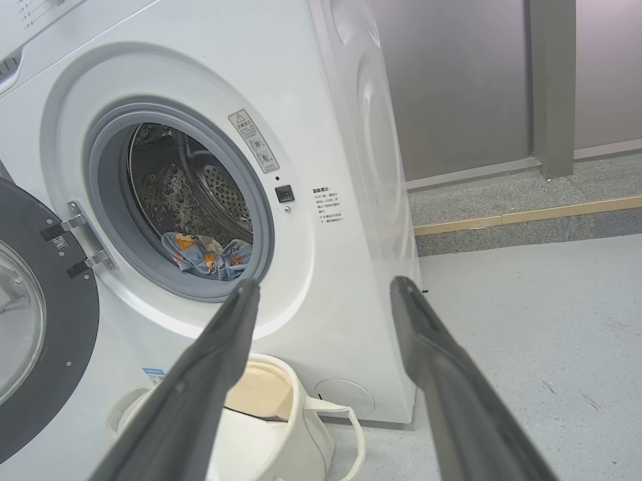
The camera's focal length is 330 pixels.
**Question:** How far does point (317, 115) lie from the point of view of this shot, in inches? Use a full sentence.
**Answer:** The depth of point (317, 115) is 14 in.

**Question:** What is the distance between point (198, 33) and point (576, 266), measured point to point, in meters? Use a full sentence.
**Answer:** distance from point (198, 33) to point (576, 266) is roughly 1.00 m

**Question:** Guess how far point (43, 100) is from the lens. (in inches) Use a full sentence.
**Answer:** The distance from the camera to point (43, 100) is 18 in.

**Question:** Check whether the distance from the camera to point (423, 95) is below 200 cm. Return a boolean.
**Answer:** true

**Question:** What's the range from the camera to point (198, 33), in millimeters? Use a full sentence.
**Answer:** Point (198, 33) is at a depth of 364 mm.

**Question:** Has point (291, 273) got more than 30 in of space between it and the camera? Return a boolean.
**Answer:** false

